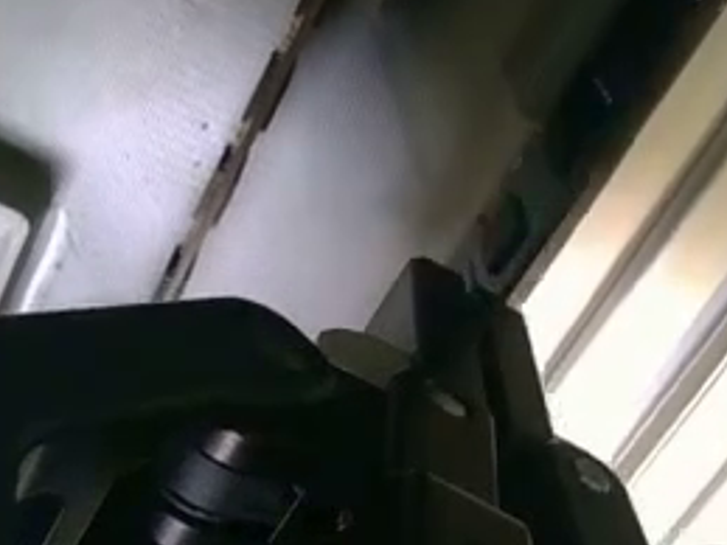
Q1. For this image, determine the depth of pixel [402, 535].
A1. Somewhere near 88 millimeters.

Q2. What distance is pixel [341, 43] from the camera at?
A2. The depth is 158 millimeters.

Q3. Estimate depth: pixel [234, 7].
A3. Estimated at 158 millimeters.

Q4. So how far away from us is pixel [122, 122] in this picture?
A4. 165 millimeters from the camera.

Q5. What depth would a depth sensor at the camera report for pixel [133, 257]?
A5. 174 millimeters from the camera.

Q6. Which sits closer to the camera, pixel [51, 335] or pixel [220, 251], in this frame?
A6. Pixel [51, 335], by the look of it.

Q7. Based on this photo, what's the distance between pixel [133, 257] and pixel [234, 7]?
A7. I get 42 millimeters.

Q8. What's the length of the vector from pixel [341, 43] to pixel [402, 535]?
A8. 88 millimeters

